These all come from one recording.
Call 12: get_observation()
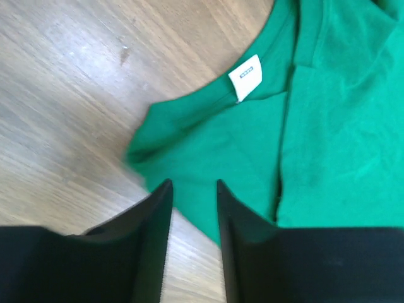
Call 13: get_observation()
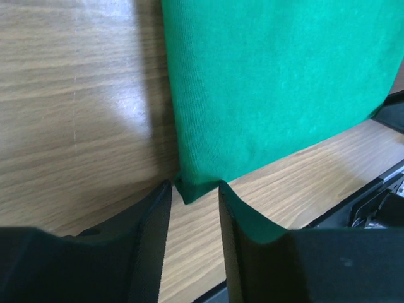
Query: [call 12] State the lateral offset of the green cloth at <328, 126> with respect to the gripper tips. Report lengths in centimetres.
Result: right 14.3
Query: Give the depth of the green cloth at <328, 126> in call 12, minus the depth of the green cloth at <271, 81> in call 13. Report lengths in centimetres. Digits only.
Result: 12.6
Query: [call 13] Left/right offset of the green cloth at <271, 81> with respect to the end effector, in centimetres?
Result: right 4.6
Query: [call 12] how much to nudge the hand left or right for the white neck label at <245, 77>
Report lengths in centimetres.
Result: right 4.2
